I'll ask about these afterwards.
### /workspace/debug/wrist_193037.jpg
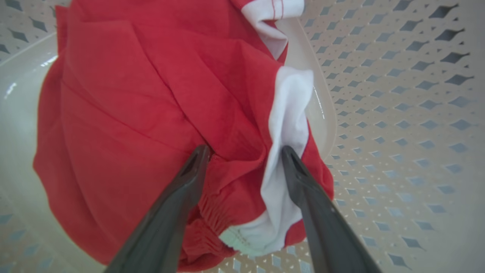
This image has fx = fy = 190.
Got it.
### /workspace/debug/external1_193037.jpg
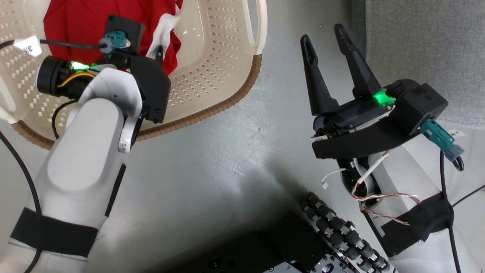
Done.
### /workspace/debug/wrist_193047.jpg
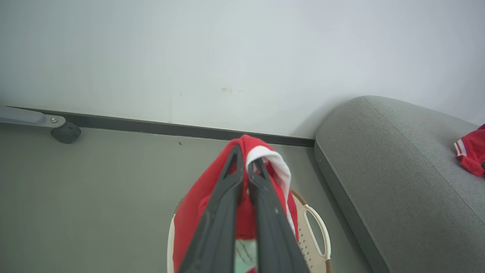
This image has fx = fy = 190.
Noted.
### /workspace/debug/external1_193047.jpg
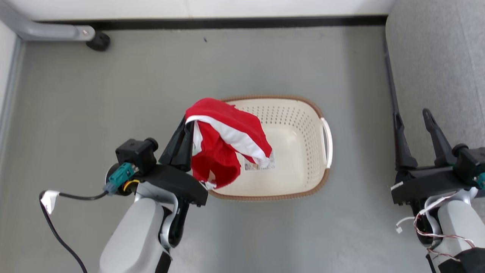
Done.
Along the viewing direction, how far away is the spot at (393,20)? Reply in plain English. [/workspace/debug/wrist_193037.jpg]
That's 4.3 inches.
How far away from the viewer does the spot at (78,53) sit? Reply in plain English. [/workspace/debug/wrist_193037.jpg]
It's about 4.0 inches away.
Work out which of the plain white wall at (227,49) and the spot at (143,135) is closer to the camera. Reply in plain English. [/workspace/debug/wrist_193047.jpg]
Pretty sure it's the plain white wall at (227,49).
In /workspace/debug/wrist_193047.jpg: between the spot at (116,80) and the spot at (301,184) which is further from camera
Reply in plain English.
It's the spot at (301,184).
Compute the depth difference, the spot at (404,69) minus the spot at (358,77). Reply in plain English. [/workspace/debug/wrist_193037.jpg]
Around -1.1 inches, I think.
